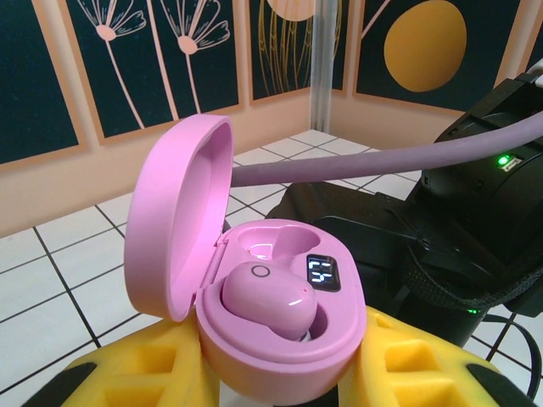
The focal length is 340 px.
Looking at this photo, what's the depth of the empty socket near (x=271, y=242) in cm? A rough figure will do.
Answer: 11 centimeters.
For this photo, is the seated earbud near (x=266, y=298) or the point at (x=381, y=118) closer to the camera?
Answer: The seated earbud near (x=266, y=298).
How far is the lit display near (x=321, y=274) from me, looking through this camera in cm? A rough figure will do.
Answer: 9 centimeters.
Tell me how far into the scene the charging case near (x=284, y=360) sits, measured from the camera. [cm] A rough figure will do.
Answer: 6 centimeters.
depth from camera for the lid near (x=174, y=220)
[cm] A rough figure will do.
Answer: 5 centimeters.
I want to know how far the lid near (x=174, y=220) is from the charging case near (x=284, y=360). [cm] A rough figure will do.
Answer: 3 centimeters.
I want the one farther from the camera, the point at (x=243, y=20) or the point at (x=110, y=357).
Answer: The point at (x=243, y=20).
